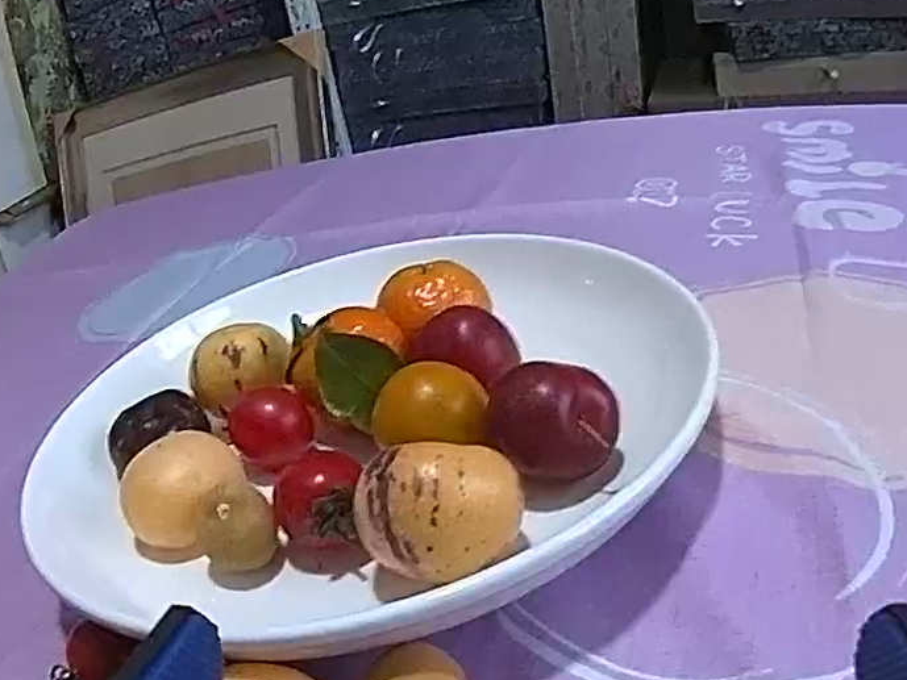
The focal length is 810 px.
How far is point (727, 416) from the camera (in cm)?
29.7
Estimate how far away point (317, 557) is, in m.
0.243
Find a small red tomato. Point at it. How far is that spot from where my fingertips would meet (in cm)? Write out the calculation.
Where the fingertips would meet: pixel (542, 618), depth ~ 12.9 cm
Small red tomato: pixel (311, 499), depth ~ 23.0 cm
Forward = object depth - fingertip depth = 23.0 - 12.9 = 10.1 cm
Right of the fingertips ~ -6.7 cm
Down from the fingertips ~ -0.6 cm
Straight-line distance = sqrt(forward**2 + right**2 + down**2) = sqrt(10.1**2 + (-6.7)**2 + (-0.6)**2) = 12.1 cm
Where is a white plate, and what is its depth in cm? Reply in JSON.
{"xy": [582, 303], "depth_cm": 34.5}
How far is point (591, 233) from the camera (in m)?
0.466
